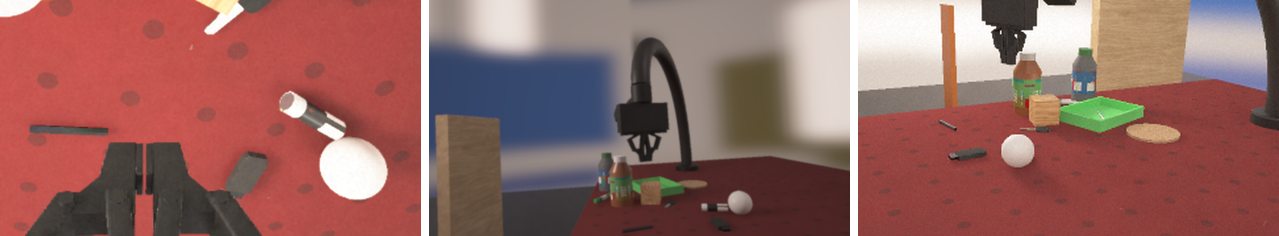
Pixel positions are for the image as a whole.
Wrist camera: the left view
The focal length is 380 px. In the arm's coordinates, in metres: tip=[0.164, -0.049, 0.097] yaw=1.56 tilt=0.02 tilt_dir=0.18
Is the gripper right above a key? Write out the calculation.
Key: pixel (249, 0)
Where the gripper would land: (145, 21)
Error right in the picture ~ 0.059 m
Error up in the picture ~ 0.016 m
Picture right, in the arm's axes = (cos(yaw), sin(yaw)) = (cos(1.56), sin(1.56)) = (0.011, 1.000)
Picture up, in the arm's axes = (-sin(yaw), cos(yaw)) = (-1.000, 0.011)
Move = error right * picture right + error up * picture up = 0.059 * (0.011, 1.000) + 0.016 * (-1.000, 0.011) = (-0.015, 0.059) m
Target = tip + move = (0.164, -0.049) + (-0.015, 0.059) = (0.149, 0.010) m
Distance to move = sqrt((-0.015)**2 + 0.059**2) = 0.061 m
Lined up (within 0.02 m)? 0.061 >= 0.02, so no
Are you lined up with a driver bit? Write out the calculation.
Driver bit: pixel (68, 130)
Where the gripper would land: (145, 21)
Error right in the picture ~ -0.053 m
Error up in the picture ~ -0.084 m
Picture right, in the arm's axes = (cos(yaw), sin(yaw)) = (cos(1.56), sin(1.56)) = (0.011, 1.000)
Picture up, in the arm's axes = (-sin(yaw), cos(yaw)) = (-1.000, 0.011)
Move = error right * picture right + error up * picture up = -0.053 * (0.011, 1.000) + (-0.084) * (-1.000, 0.011) = (0.083, -0.054) m
Target = tip + move = (0.164, -0.049) + (0.083, -0.054) = (0.247, -0.103) m
Distance to move = sqrt(0.083**2 + (-0.054)**2) = 0.099 m
Lined up (within 0.02 m)? 0.099 >= 0.02, so no
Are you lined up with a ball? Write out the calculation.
Ball: pixel (353, 167)
Where the gripper would land: (145, 21)
Error right in the picture ~ 0.140 m
Error up in the picture ~ -0.089 m
Picture right, in the arm's axes = (cos(yaw), sin(yaw)) = (cos(1.56), sin(1.56)) = (0.011, 1.000)
Picture up, in the arm's axes = (-sin(yaw), cos(yaw)) = (-1.000, 0.011)
Move = error right * picture right + error up * picture up = 0.140 * (0.011, 1.000) + (-0.089) * (-1.000, 0.011) = (0.091, 0.139) m
Target = tip + move = (0.164, -0.049) + (0.091, 0.139) = (0.255, 0.090) m
Distance to move = sqrt(0.091**2 + 0.139**2) = 0.166 m
Lined up (within 0.02 m)? 0.166 >= 0.02, so no
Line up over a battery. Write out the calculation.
Battery: pixel (312, 115)
Where the gripper would land: (145, 21)
Error right in the picture ~ 0.112 m
Error up in the picture ~ -0.062 m
Picture right, in the arm's axes = (cos(yaw), sin(yaw)) = (cos(1.56), sin(1.56)) = (0.011, 1.000)
Picture up, in the arm's axes = (-sin(yaw), cos(yaw)) = (-1.000, 0.011)
Move = error right * picture right + error up * picture up = 0.112 * (0.011, 1.000) + (-0.062) * (-1.000, 0.011) = (0.063, 0.111) m
Target = tip + move = (0.164, -0.049) + (0.063, 0.111) = (0.227, 0.062) m
Distance to move = sqrt(0.063**2 + 0.111**2) = 0.128 m
Lined up before moving (within 0.02 m)? 0.128 >= 0.02, so no
